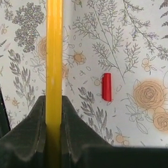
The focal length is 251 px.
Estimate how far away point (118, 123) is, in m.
0.370
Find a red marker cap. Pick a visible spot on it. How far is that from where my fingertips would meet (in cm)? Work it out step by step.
Where the fingertips would meet: pixel (54, 101), depth ≈ 14.9 cm
Red marker cap: pixel (107, 86), depth ≈ 37.0 cm
Forward = object depth - fingertip depth = 37.0 - 14.9 = 22.1 cm
Right of the fingertips ≈ 7.6 cm
Down from the fingertips ≈ 0.6 cm
Distance = √(forward² + right² + down²) = √(22.1² + 7.6² + 0.6²) = 23.4 cm
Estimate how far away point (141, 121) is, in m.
0.360
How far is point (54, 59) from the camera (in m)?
0.094
